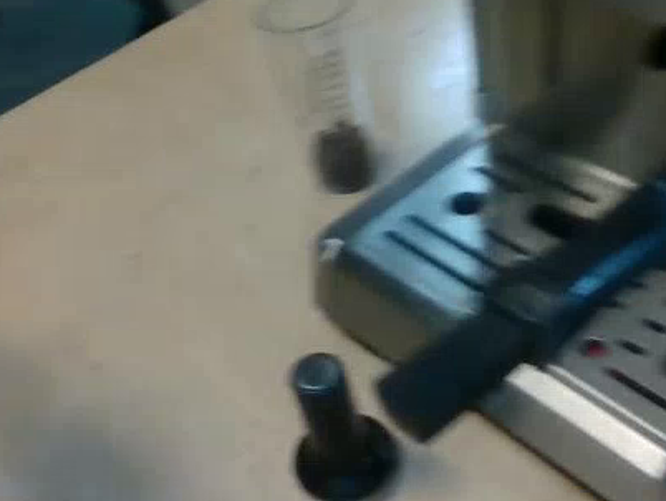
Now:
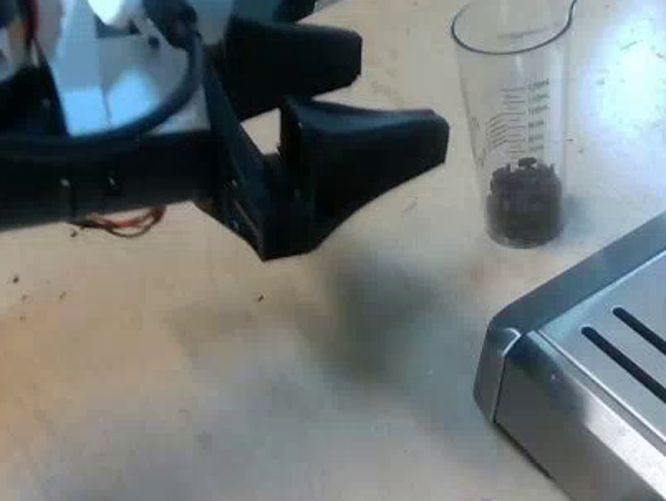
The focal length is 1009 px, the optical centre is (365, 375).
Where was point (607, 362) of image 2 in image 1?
[404, 253]
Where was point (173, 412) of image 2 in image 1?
[69, 351]
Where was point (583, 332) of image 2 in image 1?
[386, 234]
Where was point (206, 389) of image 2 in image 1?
[95, 330]
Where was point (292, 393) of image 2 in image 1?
[168, 324]
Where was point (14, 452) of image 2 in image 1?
out of view
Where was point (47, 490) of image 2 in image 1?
out of view
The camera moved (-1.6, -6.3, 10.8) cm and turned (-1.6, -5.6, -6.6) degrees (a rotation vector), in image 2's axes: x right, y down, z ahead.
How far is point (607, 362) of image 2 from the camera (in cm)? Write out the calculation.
Same point in image 1: (404, 253)
Lens distortion: small
With the camera's turn undone = (404, 253) rotated by (1.6, 5.6, 6.6) degrees = (519, 234)
Disparity in y = 234 - 362 = -128 px
Pixels from centre = 234 - 375 = -141 px
Depth = (focal length · move down - pixels from centre · move ahead) / disparity = (1009 · (-6.3) - (-141) · 10.8) / (-128) = (-6356.7 - (-1522.8)) / (-128) = -4833.9 / (-128) = 37.8 cm
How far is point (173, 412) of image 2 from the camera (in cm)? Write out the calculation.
Same point in image 1: (69, 351)
Lens distortion: small
With the camera's turn undone = (69, 351) rotated by (1.6, 5.6, 6.6) degrees = (179, 296)
Disparity in y = 296 - 412 = -116 px
Pixels from centre = 296 - 375 = -79 px
Depth = (focal length · move down - pixels from centre · move ahead) / disparity = (1009 · (-6.3) - (-79) · 10.8) / (-116) = (-6356.7 - (-853.2)) / (-116) = -5503.5 / (-116) = 47.4 cm
